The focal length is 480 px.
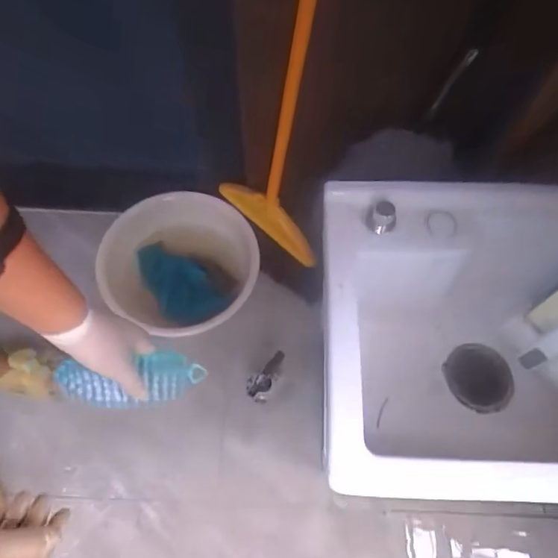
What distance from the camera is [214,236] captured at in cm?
97.5

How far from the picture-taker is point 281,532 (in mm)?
810

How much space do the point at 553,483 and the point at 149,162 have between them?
906 millimetres

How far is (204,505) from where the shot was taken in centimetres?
82.7

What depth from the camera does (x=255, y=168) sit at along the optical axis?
102.7 cm

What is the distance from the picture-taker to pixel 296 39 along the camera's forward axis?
0.71 metres

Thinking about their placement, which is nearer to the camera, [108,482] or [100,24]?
[100,24]

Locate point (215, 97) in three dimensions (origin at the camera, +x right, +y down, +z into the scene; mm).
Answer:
(-113, -326, 856)

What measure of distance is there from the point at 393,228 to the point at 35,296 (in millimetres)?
428

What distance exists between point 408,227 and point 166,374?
14.07 inches

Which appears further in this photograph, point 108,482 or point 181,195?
point 181,195

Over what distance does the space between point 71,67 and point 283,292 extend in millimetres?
569

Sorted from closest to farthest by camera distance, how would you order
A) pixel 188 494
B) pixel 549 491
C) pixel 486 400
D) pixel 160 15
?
pixel 549 491 → pixel 160 15 → pixel 486 400 → pixel 188 494

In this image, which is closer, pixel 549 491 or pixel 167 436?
pixel 549 491

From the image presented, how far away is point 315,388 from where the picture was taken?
909mm

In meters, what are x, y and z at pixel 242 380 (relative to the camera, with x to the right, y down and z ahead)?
(-0.070, 0.194, 0.908)

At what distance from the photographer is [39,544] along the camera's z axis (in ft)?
1.29

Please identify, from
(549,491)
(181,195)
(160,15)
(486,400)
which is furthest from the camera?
(181,195)

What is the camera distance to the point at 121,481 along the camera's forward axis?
0.84 meters

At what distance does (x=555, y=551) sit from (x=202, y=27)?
39.98 inches

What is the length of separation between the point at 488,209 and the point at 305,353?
0.44m

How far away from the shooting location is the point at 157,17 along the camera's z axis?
2.215 feet

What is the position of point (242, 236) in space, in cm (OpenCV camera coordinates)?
(-7.4, -8.6, 96.0)
